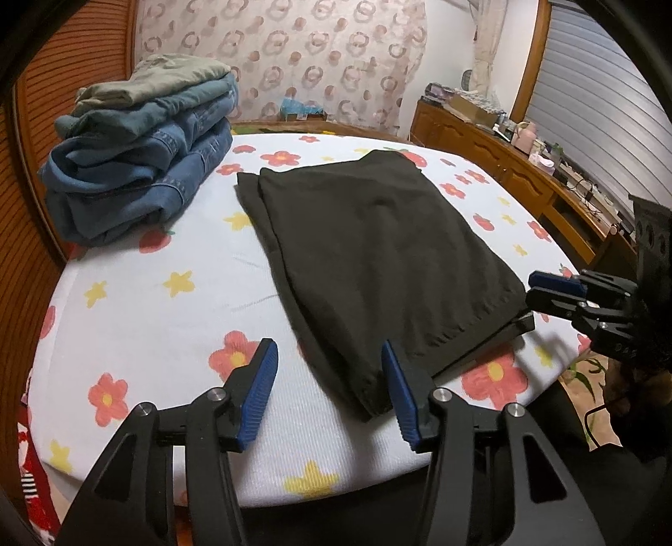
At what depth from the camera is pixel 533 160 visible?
102.1 cm

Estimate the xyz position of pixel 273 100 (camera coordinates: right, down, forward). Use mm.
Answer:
(-407, -1345, 1537)

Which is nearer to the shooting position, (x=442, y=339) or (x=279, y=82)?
(x=442, y=339)

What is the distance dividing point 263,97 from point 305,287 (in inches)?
77.06

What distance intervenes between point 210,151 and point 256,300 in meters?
0.203

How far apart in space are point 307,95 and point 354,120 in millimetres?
428

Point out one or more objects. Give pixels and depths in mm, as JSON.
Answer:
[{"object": "flowered bed sheet", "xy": [147, 303], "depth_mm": 146}, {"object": "wooden dresser", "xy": [525, 168], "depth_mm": 1031}]

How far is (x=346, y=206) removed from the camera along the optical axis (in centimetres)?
22.8

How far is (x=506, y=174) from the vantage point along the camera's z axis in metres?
1.167

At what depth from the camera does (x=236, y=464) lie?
9.8 centimetres

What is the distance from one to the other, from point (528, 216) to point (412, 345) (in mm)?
400

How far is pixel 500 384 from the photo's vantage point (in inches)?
5.74

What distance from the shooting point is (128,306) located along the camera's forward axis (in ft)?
0.463

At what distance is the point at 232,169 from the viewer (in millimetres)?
276

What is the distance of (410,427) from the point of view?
0.071m

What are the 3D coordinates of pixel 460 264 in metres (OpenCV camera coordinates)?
(0.109, -0.016, 0.197)

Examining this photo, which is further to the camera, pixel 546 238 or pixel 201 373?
pixel 546 238

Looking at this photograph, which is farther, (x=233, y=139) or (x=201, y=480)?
(x=233, y=139)
